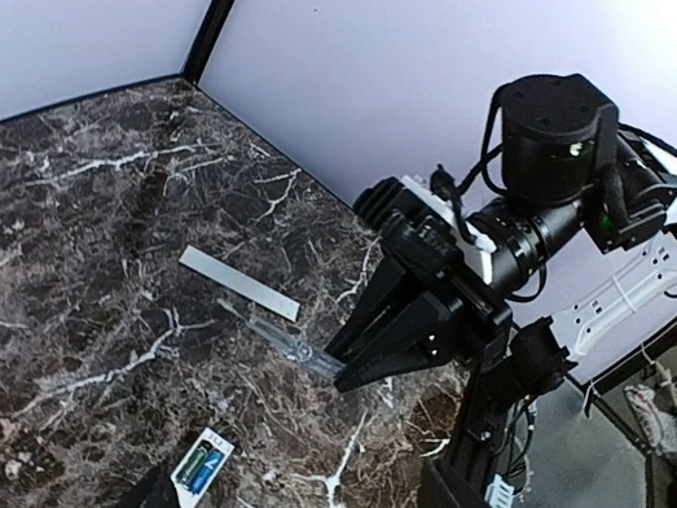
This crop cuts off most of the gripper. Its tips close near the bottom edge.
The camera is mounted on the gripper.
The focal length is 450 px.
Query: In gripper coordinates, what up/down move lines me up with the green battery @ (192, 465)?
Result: 20.7 centimeters down
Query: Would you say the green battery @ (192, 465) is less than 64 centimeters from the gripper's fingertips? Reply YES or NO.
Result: YES
